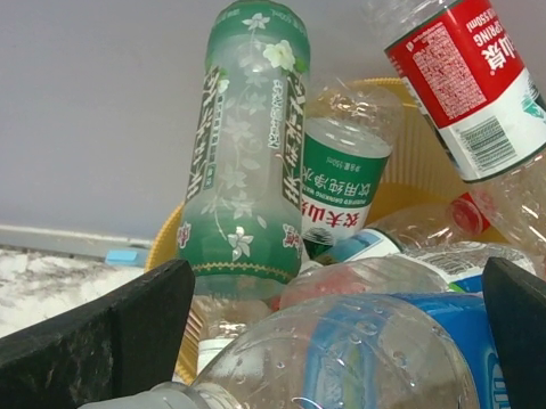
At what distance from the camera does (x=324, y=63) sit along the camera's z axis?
36.5cm

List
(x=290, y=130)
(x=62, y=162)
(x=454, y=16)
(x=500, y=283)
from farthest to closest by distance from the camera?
(x=62, y=162) > (x=290, y=130) > (x=454, y=16) > (x=500, y=283)

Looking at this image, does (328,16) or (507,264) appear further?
(328,16)

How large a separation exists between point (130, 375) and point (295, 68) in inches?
9.01

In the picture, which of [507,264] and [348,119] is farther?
[348,119]

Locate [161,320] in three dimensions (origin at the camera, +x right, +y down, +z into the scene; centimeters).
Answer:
(-2.8, 3.0, 13.2)

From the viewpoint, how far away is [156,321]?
0.421 feet

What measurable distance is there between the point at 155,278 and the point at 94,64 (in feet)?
1.19

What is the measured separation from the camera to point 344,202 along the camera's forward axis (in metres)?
0.32

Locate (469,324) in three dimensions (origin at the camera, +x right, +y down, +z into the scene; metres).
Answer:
(0.054, 0.033, 0.130)

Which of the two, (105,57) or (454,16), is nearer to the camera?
(454,16)

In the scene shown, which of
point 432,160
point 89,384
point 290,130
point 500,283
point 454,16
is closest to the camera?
point 89,384

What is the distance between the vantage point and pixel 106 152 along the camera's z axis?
0.55 m

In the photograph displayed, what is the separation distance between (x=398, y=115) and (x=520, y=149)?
10.1 centimetres

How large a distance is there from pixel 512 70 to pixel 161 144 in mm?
356

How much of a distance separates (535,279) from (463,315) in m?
0.03

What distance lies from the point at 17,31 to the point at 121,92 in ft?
0.29

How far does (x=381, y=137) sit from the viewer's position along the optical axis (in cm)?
31.8

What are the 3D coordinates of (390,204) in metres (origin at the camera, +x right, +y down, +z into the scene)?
(0.100, 0.000, 0.411)

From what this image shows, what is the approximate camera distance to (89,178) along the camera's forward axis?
60.8cm

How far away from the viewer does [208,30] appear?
377 millimetres

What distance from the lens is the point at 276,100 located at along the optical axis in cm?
28.1

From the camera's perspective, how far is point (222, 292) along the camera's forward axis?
23.9 centimetres
